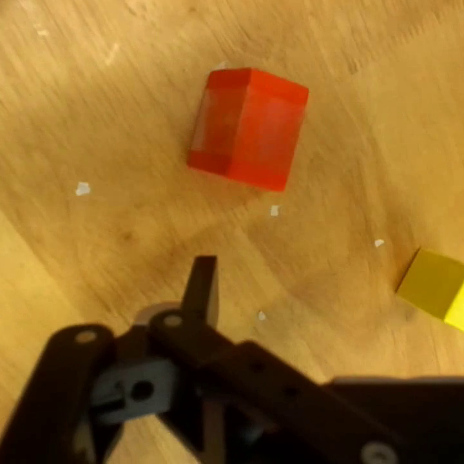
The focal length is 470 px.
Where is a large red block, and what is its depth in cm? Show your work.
Location: (253, 131)
Edge pixels: (234, 180), (261, 71)
Apparent size = √((261 − 234)² + (180 − 71)²) = 112 px
Real size ≈ 3.9 cm
Distance from the camera = focal length × real size / apparent size = 470 × 3.9 / 112 = 16.4 cm
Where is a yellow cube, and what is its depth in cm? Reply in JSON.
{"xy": [434, 283], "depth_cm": 23.2}
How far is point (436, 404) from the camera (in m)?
0.09
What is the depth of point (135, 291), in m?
0.20
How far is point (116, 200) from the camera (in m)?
0.19
